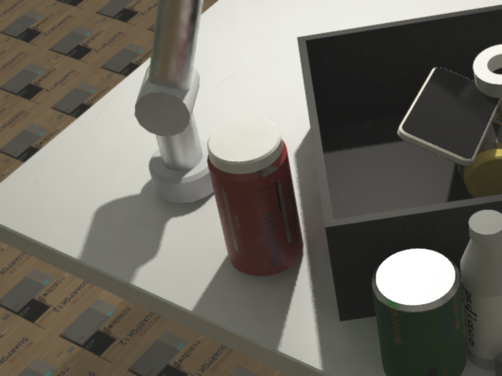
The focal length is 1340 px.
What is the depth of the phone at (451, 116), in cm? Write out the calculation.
Physical size ≈ 7.5 cm
Opposite edges: (415, 99), (486, 132)
Size in pixels = √((486 - 415)² + (132 - 99)²) = 78 px
Depth = focal length × physical size / size in pixels = 1340 × 7.5 / 78 = 128.8 cm
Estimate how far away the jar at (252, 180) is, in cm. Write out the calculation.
Physical size ≈ 15.8 cm
Opposite edges: (238, 118), (273, 274)
Size in pixels = √((273 - 238)² + (274 - 118)²) = 160 px
Depth = focal length × physical size / size in pixels = 1340 × 15.8 / 160 = 132.3 cm
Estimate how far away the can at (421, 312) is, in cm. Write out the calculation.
Physical size ≈ 7.2 cm
Opposite edges: (376, 316), (462, 310)
Size in pixels = √((462 - 376)² + (316 - 310)²) = 86 px
Depth = focal length × physical size / size in pixels = 1340 × 7.2 / 86 = 112.2 cm
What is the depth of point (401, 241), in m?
1.19
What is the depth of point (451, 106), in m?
1.31
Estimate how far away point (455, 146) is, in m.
1.26
